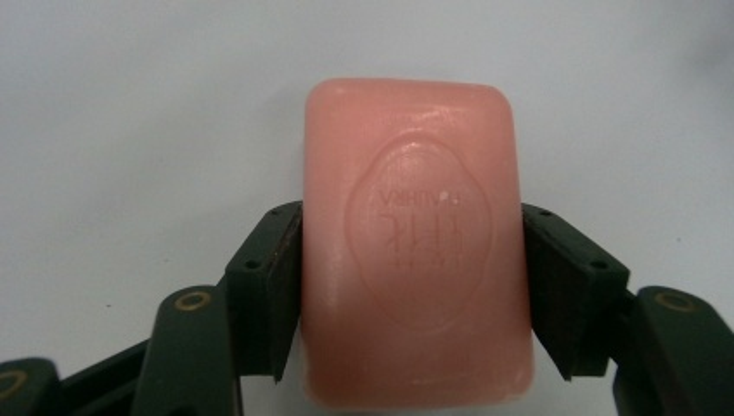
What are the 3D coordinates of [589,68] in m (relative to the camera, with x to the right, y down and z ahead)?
(0.076, -0.048, 0.127)

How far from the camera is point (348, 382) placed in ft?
0.25

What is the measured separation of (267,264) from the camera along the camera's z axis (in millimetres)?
68

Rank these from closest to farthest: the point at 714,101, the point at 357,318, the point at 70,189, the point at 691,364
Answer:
the point at 691,364, the point at 357,318, the point at 70,189, the point at 714,101

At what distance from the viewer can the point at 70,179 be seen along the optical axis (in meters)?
0.11

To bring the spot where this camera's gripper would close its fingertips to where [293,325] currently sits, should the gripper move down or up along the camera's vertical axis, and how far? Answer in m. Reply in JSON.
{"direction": "down", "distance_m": 0.018}

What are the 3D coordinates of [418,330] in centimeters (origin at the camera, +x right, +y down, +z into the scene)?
(1.1, 2.6, 7.9)

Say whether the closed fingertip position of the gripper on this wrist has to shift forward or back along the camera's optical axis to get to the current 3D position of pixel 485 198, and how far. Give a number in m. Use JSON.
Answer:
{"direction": "back", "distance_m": 0.030}

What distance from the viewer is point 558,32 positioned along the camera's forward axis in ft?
0.42

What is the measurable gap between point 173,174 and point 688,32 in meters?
0.18

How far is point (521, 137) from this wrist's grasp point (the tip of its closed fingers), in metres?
0.05

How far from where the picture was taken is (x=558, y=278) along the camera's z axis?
2.97 inches

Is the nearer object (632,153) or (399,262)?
(399,262)

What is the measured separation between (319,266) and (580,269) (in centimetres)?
5.1

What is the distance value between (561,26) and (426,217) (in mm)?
97

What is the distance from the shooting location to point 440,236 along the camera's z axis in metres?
0.08

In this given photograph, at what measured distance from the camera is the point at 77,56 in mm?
112

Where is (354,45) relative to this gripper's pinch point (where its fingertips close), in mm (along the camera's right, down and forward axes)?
(-14, -60, 7)

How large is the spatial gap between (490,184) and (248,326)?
0.192 feet

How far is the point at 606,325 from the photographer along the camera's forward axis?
0.07 metres

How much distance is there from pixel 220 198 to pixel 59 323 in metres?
0.05

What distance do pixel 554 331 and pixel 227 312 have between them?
0.211 ft

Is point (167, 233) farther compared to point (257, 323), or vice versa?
point (167, 233)

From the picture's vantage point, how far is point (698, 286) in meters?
0.12

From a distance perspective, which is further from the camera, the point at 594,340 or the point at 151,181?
the point at 151,181

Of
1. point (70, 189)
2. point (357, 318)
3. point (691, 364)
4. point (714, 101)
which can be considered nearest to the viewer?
point (691, 364)

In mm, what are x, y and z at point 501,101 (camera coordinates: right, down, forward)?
(32, -25, 89)
